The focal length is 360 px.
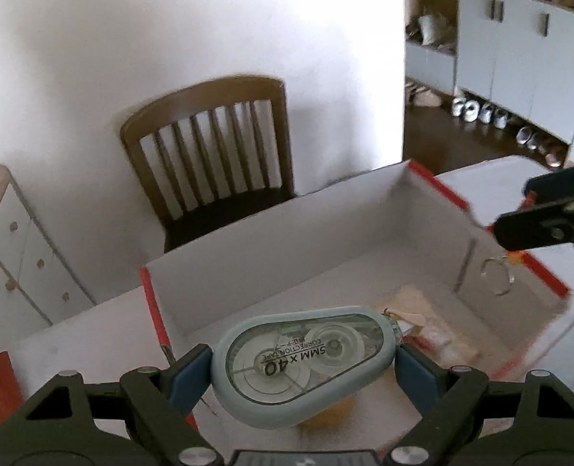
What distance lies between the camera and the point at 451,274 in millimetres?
345

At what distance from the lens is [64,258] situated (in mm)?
1009

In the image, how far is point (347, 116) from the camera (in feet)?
3.89

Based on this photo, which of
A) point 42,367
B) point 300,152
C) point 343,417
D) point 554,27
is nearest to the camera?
point 343,417

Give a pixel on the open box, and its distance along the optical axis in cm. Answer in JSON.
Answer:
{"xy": [308, 251], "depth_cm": 36.5}

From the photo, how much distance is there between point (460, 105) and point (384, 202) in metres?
2.36

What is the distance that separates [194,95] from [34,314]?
68.1 cm

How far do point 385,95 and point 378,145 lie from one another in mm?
206

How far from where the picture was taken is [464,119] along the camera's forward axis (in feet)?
7.53

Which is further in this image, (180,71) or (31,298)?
(180,71)

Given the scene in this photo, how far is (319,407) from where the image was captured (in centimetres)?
13.2

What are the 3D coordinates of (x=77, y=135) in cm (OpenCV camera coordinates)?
(-56.5, -27.2, 83.4)

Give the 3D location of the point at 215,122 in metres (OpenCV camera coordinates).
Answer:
(-0.205, -0.316, 0.984)

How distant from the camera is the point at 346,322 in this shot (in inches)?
6.22

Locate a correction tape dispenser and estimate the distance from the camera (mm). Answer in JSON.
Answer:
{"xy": [305, 367], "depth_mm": 143}

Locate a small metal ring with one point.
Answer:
[497,275]

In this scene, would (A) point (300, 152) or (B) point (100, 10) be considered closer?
(B) point (100, 10)

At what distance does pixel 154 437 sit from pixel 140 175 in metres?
0.97

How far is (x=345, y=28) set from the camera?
0.98 metres

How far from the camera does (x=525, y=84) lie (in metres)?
1.73
